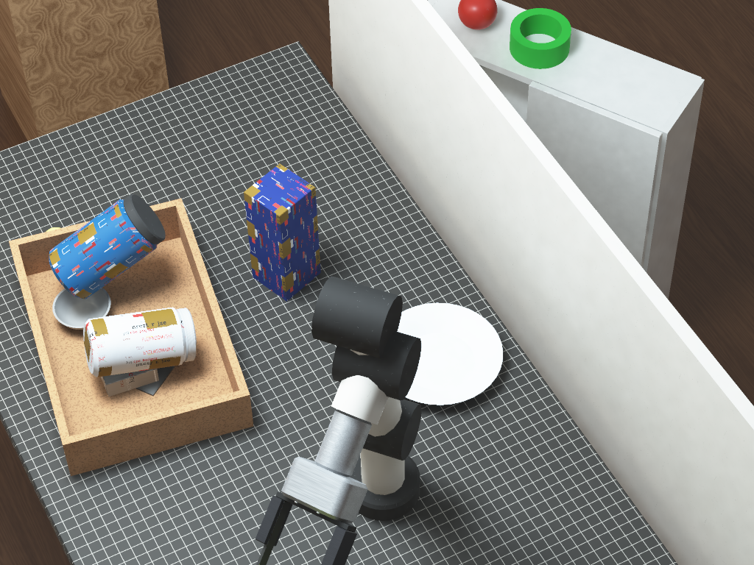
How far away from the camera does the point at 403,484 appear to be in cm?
251.3

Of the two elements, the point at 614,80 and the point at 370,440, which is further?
the point at 614,80

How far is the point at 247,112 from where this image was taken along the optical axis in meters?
3.008

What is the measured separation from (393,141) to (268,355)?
0.531m

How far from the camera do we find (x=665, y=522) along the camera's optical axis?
262.5 cm

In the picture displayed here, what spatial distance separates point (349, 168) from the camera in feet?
9.602

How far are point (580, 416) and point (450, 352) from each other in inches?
9.07

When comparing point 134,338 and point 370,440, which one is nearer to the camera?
point 370,440

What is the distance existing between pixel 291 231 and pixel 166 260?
0.248 m

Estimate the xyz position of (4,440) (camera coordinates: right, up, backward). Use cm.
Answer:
(-73.8, -31.3, -372.7)

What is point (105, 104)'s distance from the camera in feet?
13.484

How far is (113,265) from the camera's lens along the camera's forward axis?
8.760 feet

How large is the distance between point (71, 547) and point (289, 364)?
41.1 centimetres

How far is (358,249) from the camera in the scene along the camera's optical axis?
2.823m

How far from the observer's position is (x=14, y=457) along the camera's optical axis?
3.700 metres

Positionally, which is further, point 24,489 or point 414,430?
point 24,489

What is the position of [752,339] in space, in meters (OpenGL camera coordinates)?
(0.770, -0.117, -3.856)
